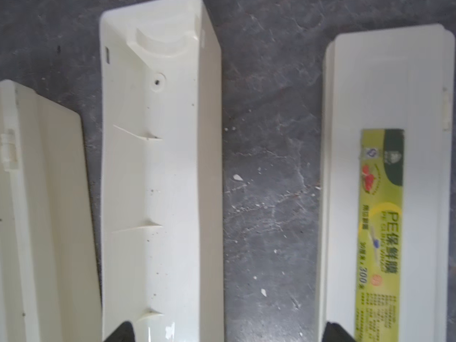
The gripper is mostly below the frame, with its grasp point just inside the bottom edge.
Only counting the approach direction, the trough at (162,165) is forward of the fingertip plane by 18.0 centimeters.
